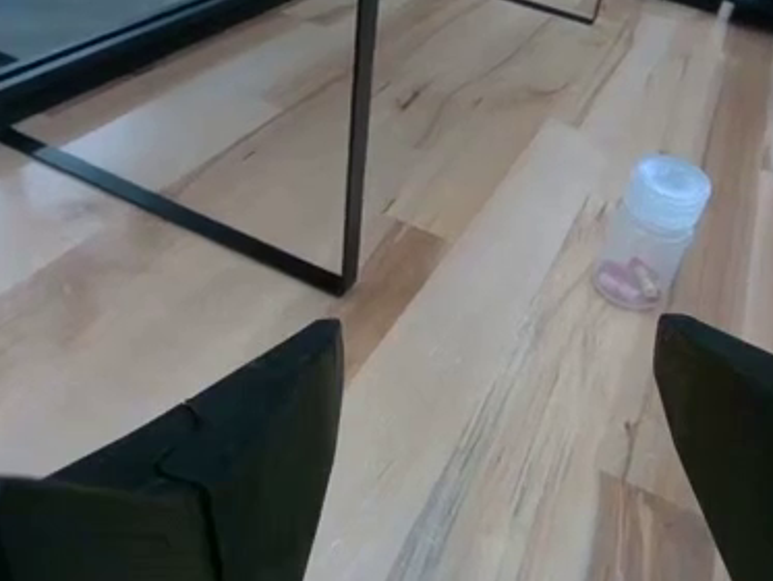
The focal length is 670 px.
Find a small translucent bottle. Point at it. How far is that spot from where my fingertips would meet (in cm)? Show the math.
Where the fingertips would meet: at (499, 349), depth ≈ 11.0 cm
Small translucent bottle: at (668, 191), depth ≈ 26.6 cm
Forward = object depth - fingertip depth = 26.6 - 11.0 = 15.6 cm
Right of the fingertips ≈ 8.2 cm
Down from the fingertips ≈ -3.5 cm
Total distance = √(forward² + right² + down²) = √(15.6² + 8.2² + (-3.5)²) = 18.0 cm
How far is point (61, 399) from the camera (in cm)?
22.1
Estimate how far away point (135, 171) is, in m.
0.32
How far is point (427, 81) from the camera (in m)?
0.45
